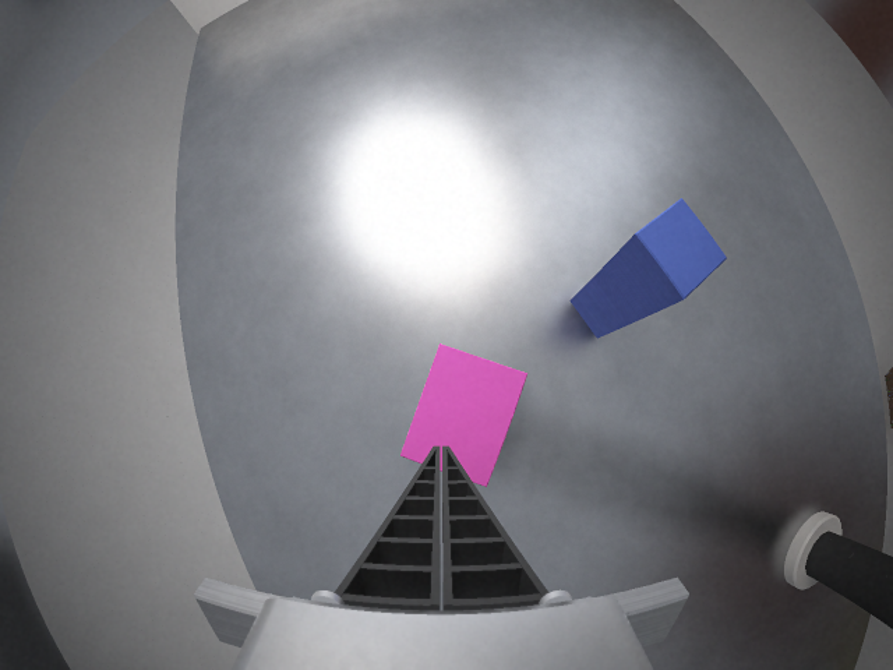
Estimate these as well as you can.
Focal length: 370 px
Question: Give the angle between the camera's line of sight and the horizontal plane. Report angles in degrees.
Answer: 80°.

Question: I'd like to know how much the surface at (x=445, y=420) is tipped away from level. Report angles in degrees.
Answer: 0°.

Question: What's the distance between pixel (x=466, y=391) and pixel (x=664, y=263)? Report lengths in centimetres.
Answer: 15.9 cm.

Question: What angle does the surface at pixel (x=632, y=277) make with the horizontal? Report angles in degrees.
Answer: 90°.

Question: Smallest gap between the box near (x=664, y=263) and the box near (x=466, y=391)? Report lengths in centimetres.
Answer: 6.5 cm.

